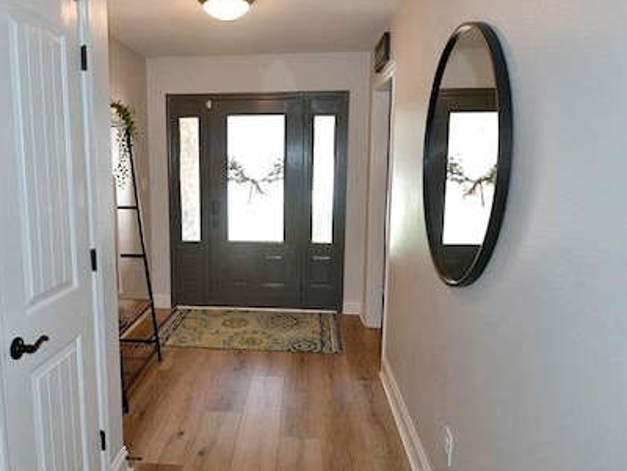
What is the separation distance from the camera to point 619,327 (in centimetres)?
81

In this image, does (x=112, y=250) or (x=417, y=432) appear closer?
(x=112, y=250)

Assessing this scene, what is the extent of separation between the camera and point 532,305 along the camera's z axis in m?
1.12

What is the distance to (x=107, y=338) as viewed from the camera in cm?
180

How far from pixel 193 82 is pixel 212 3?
1.68 meters

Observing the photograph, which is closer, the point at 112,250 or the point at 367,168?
the point at 112,250

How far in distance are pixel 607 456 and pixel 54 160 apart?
1.67 metres

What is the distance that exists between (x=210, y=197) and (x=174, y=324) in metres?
1.25

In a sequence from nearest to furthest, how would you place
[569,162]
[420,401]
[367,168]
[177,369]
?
[569,162], [420,401], [177,369], [367,168]

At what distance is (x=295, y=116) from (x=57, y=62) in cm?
267

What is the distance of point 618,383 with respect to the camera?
82 cm

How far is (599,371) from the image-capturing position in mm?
866

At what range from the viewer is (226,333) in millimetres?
3694

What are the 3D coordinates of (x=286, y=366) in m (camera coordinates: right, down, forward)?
(-0.22, 0.96, 3.15)

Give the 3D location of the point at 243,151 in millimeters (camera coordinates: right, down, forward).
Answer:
(-695, -828, 3932)

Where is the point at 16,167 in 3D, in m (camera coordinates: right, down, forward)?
(-0.90, -0.21, 1.17)

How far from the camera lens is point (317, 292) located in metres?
4.25

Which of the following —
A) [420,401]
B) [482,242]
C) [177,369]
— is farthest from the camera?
[177,369]

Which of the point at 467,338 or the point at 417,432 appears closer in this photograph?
the point at 467,338

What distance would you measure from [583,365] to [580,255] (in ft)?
0.73

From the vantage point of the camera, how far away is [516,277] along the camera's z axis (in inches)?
47.1

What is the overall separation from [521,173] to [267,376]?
7.71ft

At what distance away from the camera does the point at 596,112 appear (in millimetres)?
842
